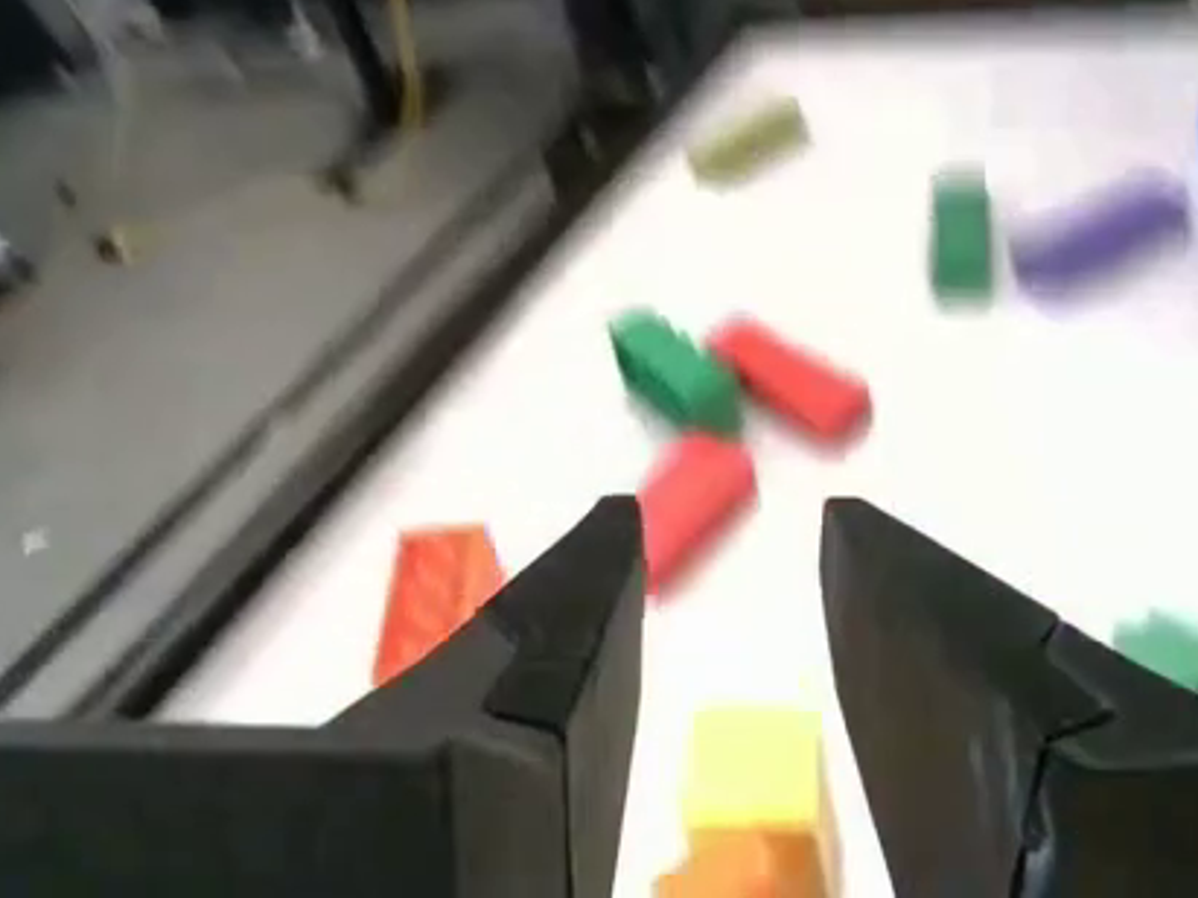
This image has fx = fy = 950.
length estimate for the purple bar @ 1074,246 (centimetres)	9
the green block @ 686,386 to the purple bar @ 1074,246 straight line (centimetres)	18
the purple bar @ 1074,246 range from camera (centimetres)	40
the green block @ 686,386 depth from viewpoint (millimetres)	361
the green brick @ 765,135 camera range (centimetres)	55
